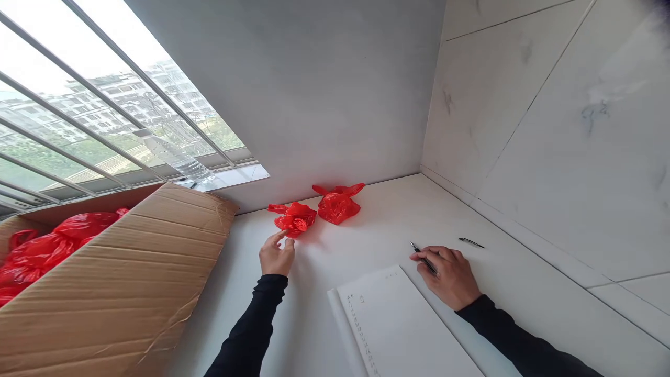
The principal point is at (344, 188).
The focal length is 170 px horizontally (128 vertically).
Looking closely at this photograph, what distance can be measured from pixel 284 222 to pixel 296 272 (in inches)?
6.19

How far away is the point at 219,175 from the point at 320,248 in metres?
0.52

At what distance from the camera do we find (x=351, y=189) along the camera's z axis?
0.49 metres

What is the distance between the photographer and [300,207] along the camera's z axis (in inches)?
19.70

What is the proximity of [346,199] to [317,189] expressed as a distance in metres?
0.14

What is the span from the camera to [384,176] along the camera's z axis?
621 millimetres

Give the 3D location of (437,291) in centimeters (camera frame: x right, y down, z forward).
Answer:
(15.9, 23.4, 28.3)

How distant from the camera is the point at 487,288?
29.1cm

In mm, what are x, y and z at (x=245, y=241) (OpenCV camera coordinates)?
(-337, 240, 559)

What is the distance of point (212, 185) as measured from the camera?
576mm

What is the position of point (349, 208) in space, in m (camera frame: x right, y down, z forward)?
(0.012, 0.074, 0.463)

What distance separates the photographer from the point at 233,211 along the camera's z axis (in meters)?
0.53

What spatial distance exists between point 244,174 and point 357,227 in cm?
50.2

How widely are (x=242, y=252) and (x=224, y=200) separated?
226 mm

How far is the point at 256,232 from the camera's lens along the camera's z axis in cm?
60.9

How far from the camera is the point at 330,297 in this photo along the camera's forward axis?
316mm

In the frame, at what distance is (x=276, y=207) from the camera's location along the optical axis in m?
0.54
